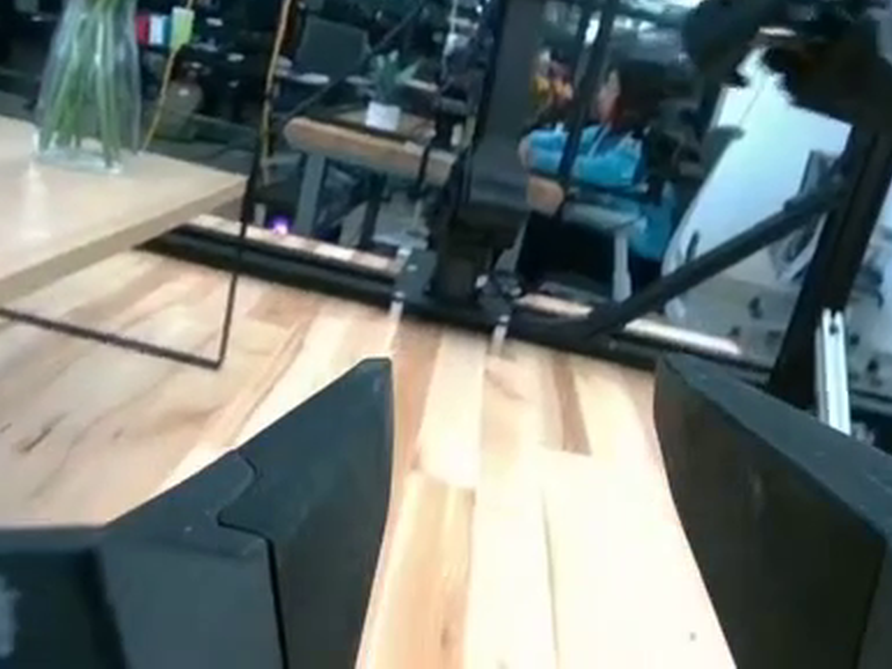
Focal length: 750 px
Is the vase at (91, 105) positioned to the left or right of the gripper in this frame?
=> left
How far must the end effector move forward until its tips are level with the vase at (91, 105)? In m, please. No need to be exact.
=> 0.35 m
